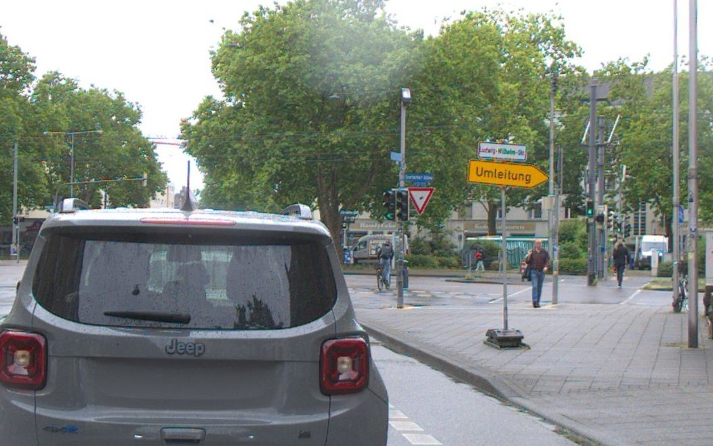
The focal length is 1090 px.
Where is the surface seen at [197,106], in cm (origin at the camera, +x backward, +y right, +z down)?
(-7664, -1120, -783)

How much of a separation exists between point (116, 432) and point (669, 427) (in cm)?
679

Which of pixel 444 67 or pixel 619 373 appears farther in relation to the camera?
pixel 444 67

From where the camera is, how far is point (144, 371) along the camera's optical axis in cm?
427

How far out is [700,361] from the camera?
14247 millimetres

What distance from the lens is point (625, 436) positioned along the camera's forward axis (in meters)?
9.47

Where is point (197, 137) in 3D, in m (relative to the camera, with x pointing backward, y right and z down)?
(-74.77, -10.94, -5.58)

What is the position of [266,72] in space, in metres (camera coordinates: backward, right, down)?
(-73.03, -6.01, -9.61)

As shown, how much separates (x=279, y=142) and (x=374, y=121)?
7404 millimetres

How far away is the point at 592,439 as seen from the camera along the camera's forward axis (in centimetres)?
961

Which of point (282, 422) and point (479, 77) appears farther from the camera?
point (479, 77)

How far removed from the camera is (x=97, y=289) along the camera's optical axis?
4261 millimetres

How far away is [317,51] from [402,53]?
19.3 ft

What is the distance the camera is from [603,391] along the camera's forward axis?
12045 millimetres

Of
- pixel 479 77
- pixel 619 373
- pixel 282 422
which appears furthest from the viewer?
pixel 479 77

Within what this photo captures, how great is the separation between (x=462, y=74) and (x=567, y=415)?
209ft

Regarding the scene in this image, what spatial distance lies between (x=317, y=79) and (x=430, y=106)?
7.65 metres

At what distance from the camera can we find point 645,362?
14.3m

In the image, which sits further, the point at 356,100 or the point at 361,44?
the point at 356,100

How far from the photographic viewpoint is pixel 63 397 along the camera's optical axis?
4.19m

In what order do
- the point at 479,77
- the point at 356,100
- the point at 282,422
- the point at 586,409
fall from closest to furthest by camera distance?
1. the point at 282,422
2. the point at 586,409
3. the point at 479,77
4. the point at 356,100

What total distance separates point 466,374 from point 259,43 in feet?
199

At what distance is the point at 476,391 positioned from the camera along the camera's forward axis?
12.6 meters
